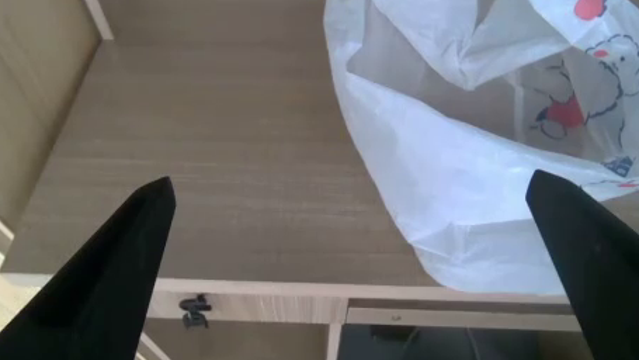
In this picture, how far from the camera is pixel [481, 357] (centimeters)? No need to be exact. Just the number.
105
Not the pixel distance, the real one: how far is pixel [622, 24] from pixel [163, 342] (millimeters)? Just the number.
707
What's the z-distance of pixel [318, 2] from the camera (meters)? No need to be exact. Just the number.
0.65
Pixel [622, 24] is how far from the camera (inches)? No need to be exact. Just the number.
16
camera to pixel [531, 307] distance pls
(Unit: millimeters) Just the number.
487
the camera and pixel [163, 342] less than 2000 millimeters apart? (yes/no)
Yes
